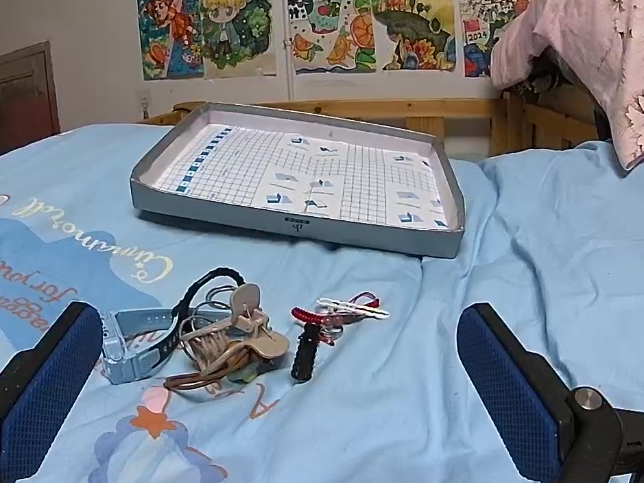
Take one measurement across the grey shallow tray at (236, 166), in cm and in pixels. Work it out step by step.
True span: about 37.4 cm
Edges: (150, 150), (462, 200)
Span in pixels = sqrt((462 - 150)^2 + (200 - 150)^2) = 316 px
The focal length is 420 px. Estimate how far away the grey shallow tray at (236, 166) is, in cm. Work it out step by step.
Distance = focal length * true span / span in pixels = 420 * 37.4 / 316 = 49.7 cm
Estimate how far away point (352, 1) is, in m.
1.209
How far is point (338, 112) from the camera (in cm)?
128.6
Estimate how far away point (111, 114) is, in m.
1.537
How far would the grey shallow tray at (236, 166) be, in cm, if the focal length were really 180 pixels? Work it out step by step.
Distance = focal length * true span / span in pixels = 180 * 37.4 / 316 = 21.3 cm
